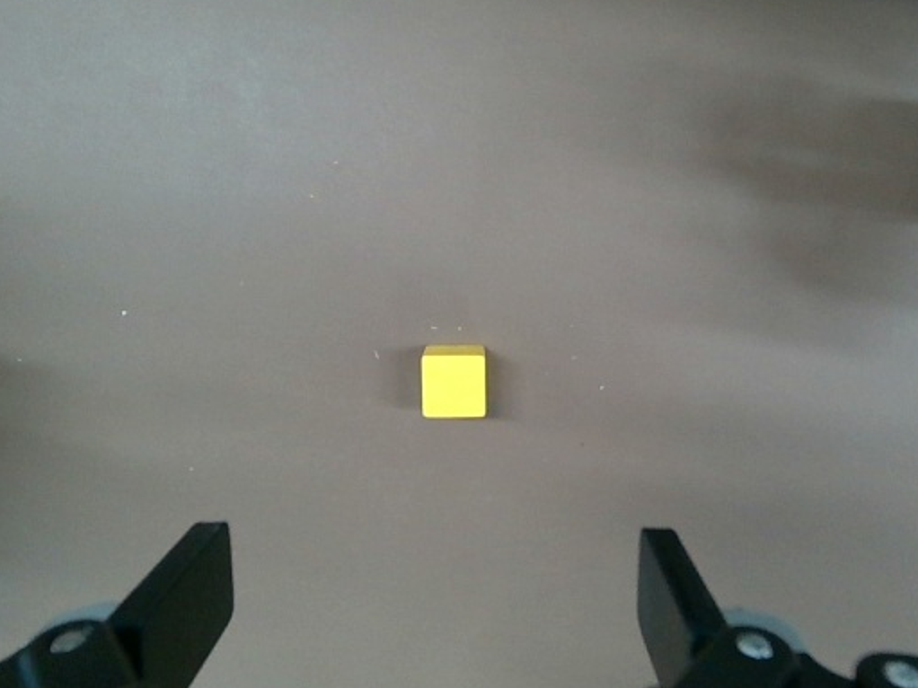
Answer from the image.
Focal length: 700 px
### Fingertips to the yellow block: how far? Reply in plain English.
The gap from the gripper tips to the yellow block is around 378 mm.

